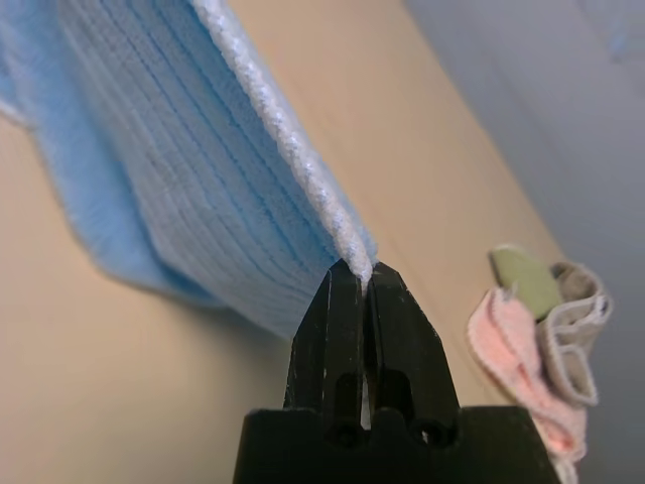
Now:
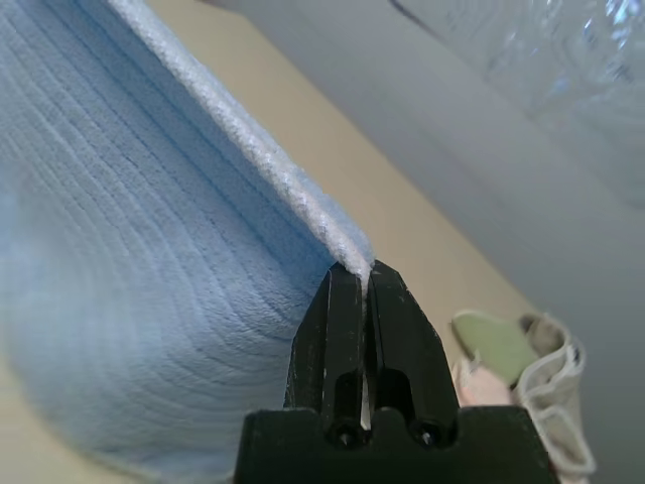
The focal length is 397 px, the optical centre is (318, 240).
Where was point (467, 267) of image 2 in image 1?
[511, 207]
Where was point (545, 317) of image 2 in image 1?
[580, 268]
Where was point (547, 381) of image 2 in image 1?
[571, 323]
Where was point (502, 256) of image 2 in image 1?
[543, 205]
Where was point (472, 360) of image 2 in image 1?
[506, 290]
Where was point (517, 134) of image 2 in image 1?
[597, 77]
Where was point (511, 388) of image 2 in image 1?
[537, 321]
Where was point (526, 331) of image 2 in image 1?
[556, 278]
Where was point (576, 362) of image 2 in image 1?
[603, 312]
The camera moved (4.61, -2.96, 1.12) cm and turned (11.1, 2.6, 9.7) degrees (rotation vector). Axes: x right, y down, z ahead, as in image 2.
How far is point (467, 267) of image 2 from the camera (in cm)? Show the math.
Match in image 1: (511, 207)
Lens distortion: small
With the camera's turn undone = (511, 207) rotated by (-11.1, -2.6, -9.7) degrees = (487, 254)
Shift in x = 487 - 467 = 20 px
Pixels from centre = 487 - 318 = 169 px
Depth = (focal length * move right - pixels from centre * move ahead) / shift = (397 * 4.61 - 169 * 1.12) / 20 = (1830.17 - 189.28) / 20 = 1640.89 / 20 = 82.0 cm
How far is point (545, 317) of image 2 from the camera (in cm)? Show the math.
Match in image 1: (580, 268)
Lens distortion: small
With the camera's turn undone = (580, 268) rotated by (-11.1, -2.6, -9.7) degrees = (568, 301)
Shift in x = 568 - 545 = 23 px
Pixels from centre = 568 - 318 = 250 px
Depth = (focal length * move right - pixels from centre * move ahead) / shift = (397 * 4.61 - 250 * 1.12) / 23 = (1830.17 - 280) / 23 = 1550.17 / 23 = 67.4 cm
